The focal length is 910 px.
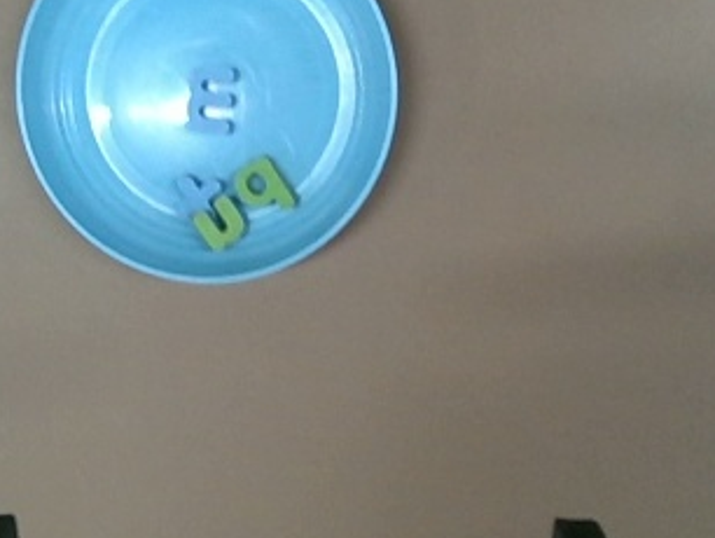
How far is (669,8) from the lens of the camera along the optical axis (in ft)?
1.560

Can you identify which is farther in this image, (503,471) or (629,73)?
(503,471)

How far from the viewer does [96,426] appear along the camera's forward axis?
20.63 inches

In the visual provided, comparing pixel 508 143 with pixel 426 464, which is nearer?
pixel 508 143

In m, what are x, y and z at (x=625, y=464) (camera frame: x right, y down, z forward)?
(0.151, 0.110, 0.517)

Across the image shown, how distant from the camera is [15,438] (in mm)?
527

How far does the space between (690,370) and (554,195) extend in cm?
12.4

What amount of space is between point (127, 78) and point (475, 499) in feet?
1.002

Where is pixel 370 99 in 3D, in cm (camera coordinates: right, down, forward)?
(0.7, -8.9, 47.3)

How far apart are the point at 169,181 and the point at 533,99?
20.3cm

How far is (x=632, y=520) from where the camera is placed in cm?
52.3

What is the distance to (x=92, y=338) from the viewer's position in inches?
20.29

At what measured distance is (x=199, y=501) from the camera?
529mm

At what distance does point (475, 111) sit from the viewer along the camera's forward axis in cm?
48.7

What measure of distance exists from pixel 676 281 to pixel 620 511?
0.134 meters

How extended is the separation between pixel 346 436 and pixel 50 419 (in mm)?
172

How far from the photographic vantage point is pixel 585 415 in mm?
514

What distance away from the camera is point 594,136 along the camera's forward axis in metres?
0.488

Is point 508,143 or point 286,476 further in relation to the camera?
point 286,476

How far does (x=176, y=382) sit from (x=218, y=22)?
0.202m

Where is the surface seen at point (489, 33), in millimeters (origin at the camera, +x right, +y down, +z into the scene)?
(71, -126, 481)
